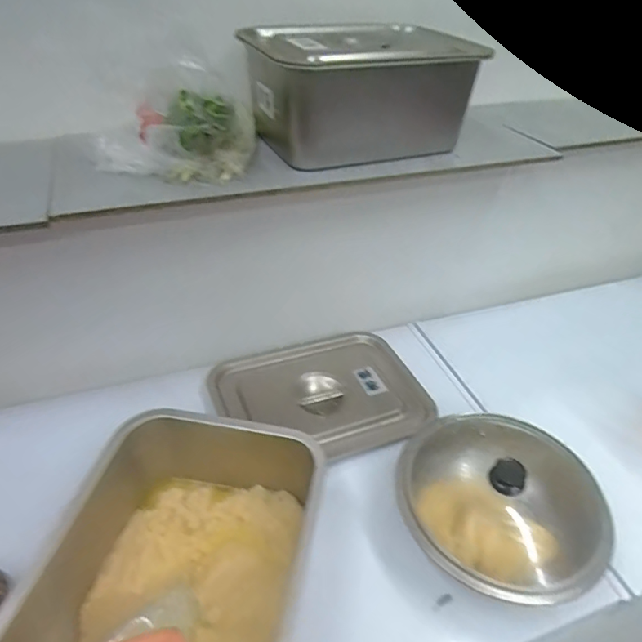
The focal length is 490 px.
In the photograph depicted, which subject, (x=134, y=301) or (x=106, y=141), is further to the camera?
(x=134, y=301)

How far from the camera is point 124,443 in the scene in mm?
602

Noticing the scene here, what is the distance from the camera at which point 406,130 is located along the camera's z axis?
0.803 metres

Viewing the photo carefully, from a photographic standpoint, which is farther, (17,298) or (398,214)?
(398,214)

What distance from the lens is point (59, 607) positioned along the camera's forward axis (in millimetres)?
503

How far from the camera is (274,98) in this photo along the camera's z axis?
0.741m

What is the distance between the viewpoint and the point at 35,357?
96.3 cm

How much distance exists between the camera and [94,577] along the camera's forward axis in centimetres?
54.3

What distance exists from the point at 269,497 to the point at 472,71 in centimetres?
70.3

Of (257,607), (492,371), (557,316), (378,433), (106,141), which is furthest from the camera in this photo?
(557,316)

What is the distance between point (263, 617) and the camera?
540 mm

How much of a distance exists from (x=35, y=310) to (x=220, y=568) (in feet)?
1.828

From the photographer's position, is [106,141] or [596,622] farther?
[596,622]

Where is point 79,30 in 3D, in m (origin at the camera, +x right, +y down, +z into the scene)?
(-0.249, -0.300, 0.509)

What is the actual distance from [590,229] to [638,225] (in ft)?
0.413

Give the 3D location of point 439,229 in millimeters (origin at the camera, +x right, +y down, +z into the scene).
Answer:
(244, -187, 1012)

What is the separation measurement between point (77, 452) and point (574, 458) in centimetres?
73.8

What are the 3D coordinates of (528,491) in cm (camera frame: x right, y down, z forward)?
(25.7, 21.2, 61.2)

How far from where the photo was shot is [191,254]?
82.2 centimetres

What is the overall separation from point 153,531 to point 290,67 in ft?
2.051

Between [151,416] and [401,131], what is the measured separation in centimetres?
57.8

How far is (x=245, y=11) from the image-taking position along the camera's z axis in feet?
2.927

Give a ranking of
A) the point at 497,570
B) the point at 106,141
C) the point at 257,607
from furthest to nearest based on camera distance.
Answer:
the point at 106,141 > the point at 497,570 > the point at 257,607
